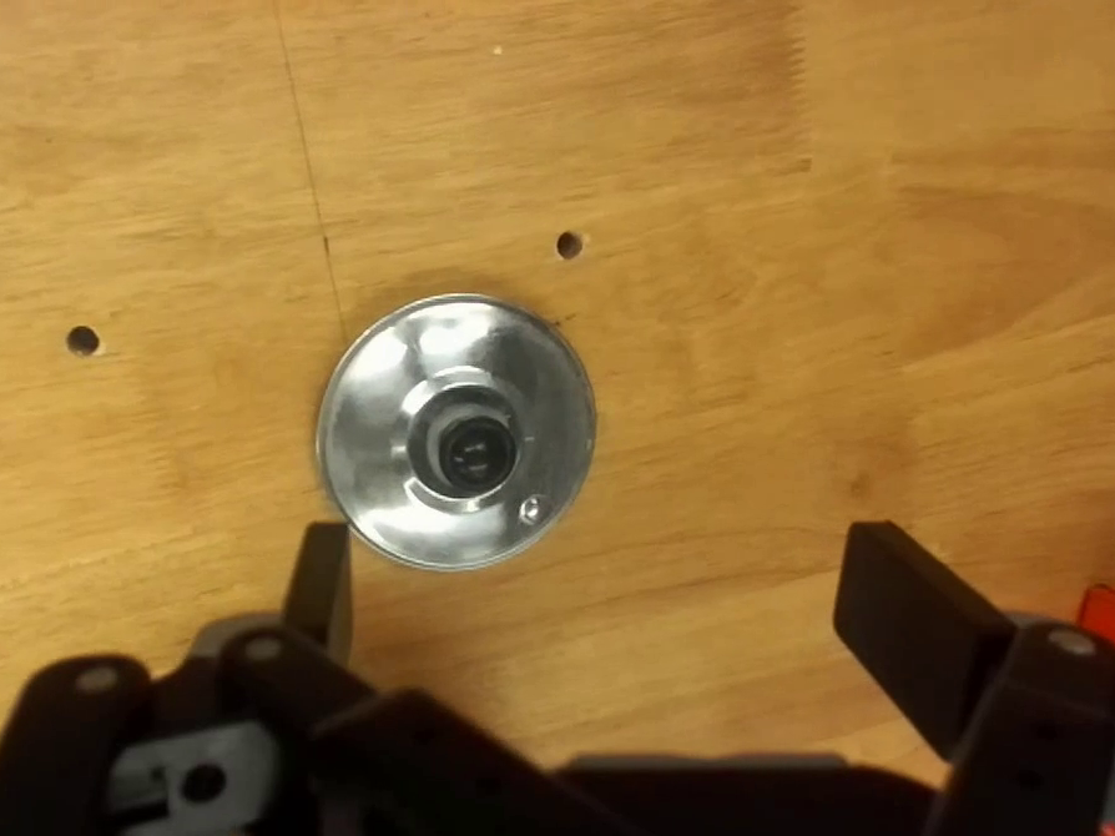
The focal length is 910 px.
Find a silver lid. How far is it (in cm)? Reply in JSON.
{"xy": [460, 407], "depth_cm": 30.1}
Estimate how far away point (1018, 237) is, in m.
0.340
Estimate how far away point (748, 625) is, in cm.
36.1
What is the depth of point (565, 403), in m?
0.315
